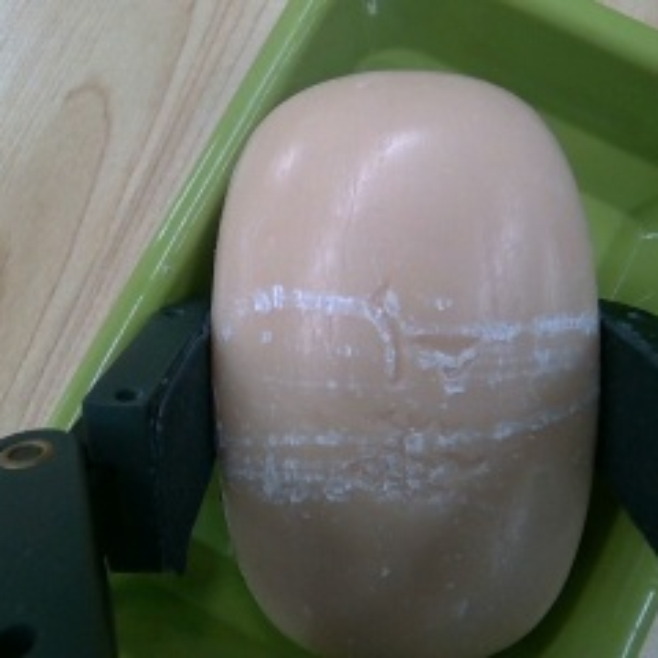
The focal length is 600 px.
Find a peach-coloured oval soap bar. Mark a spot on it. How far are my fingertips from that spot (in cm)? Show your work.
Where the fingertips would meet: pixel (388, 368), depth ≈ 11.4 cm
Peach-coloured oval soap bar: pixel (407, 322), depth ≈ 7.2 cm
Ahead = object depth − fingertip depth = 7.2 − 11.4 = -4.2 cm
Right of the fingertips ≈ -0.1 cm
Down from the fingertips ≈ -0.8 cm
Total distance = √(ahead² + right² + down²) = √((-4.2)² + (-0.1)² + (-0.8)²) = 4.3 cm
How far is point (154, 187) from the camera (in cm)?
13.1
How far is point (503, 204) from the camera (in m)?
0.076
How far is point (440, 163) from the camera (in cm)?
7.6
